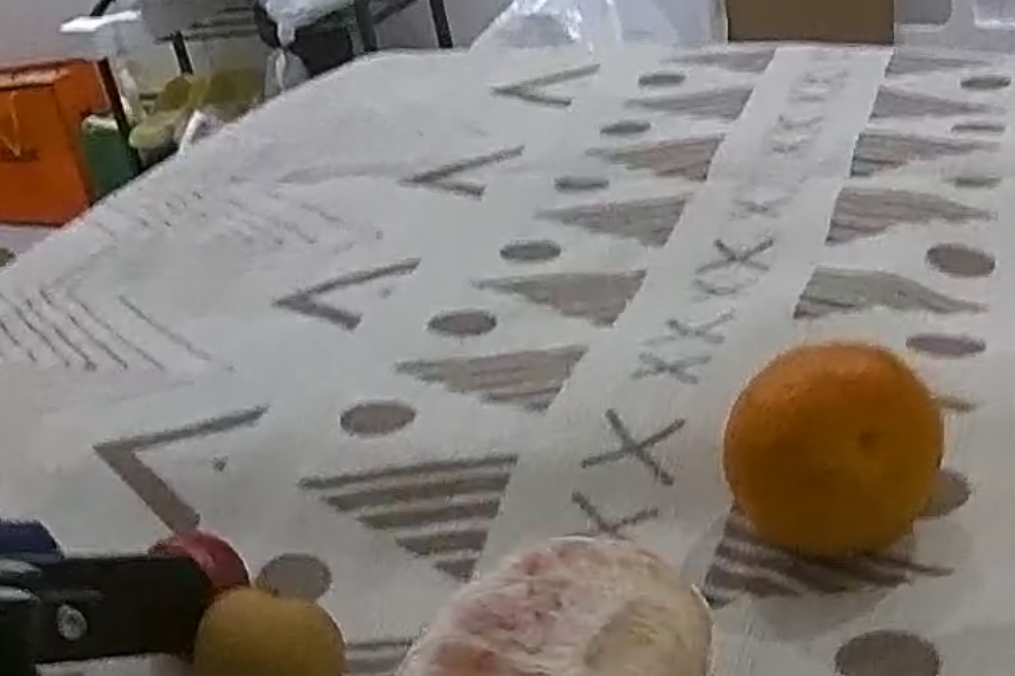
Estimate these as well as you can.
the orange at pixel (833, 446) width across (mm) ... 42
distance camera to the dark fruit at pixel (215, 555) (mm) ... 234
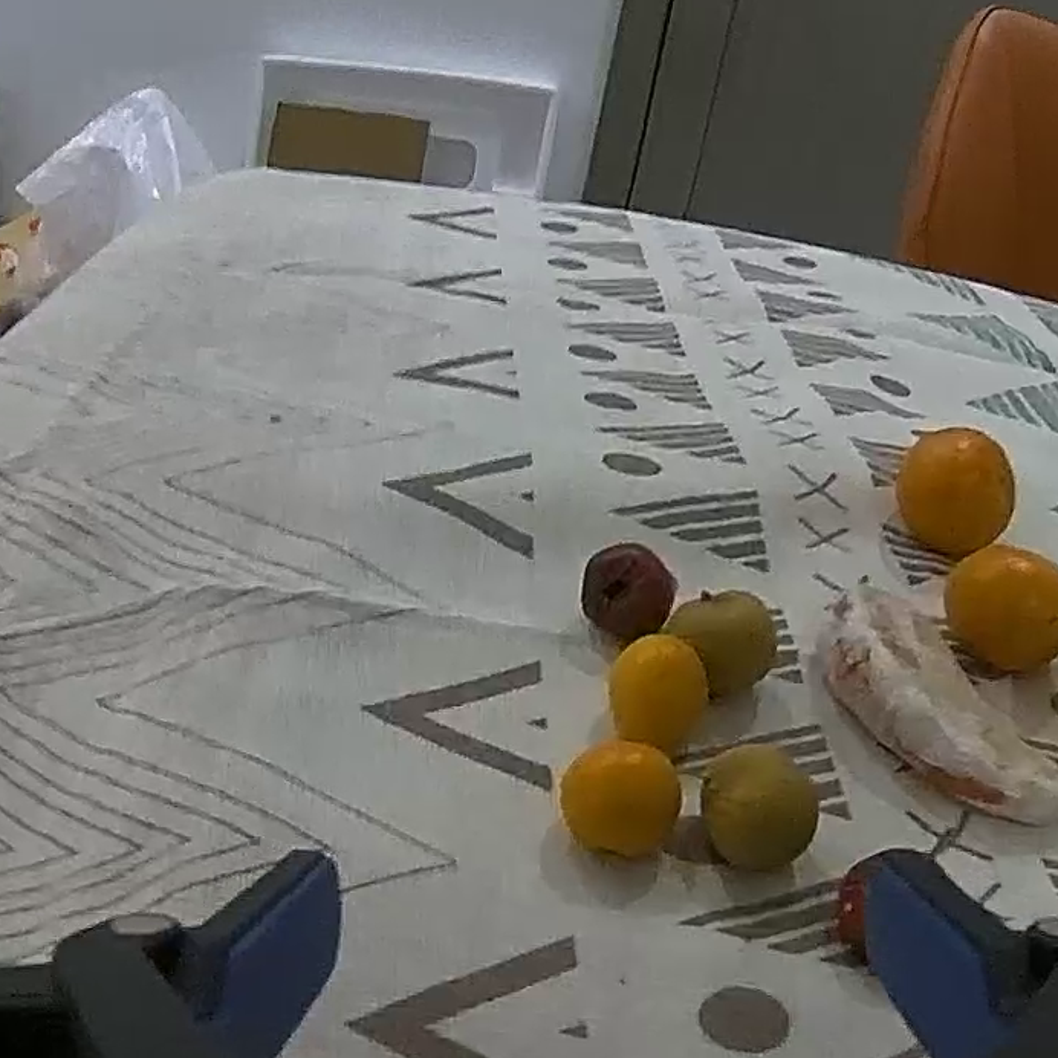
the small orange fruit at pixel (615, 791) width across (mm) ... 25
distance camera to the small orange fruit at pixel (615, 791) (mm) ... 229
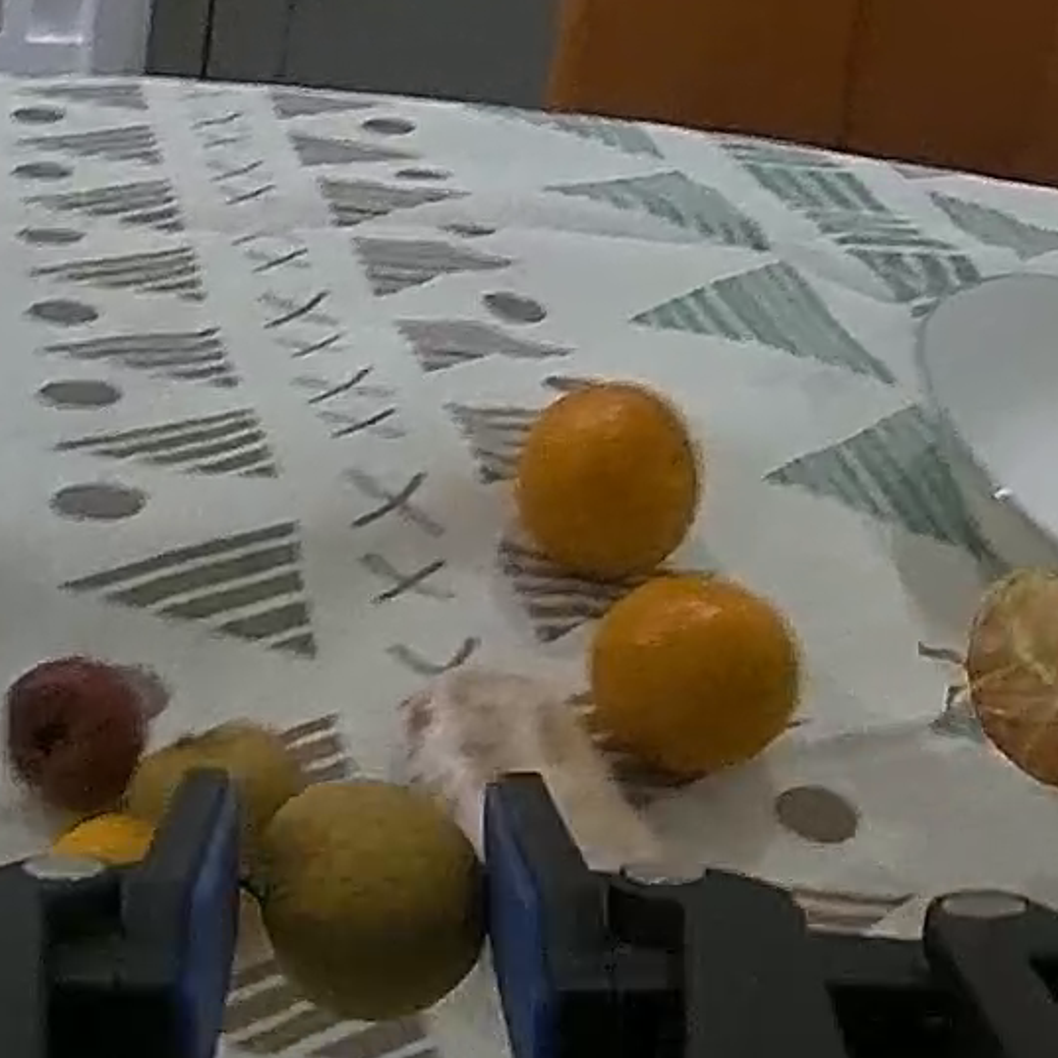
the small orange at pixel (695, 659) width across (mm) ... 38
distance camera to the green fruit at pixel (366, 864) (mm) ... 132
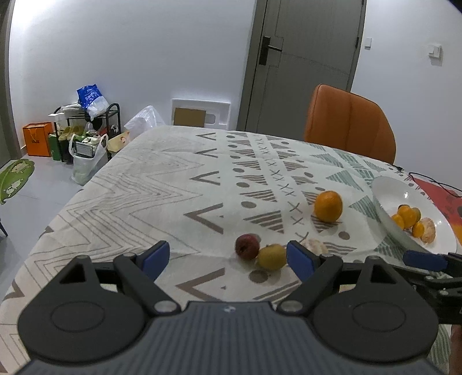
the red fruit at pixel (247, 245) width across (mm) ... 23
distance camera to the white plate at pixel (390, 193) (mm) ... 314
